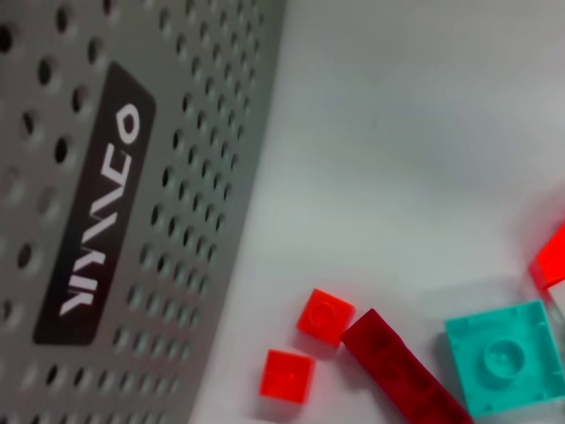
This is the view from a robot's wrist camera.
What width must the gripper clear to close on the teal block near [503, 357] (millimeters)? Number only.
31
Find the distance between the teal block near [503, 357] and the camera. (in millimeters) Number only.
199
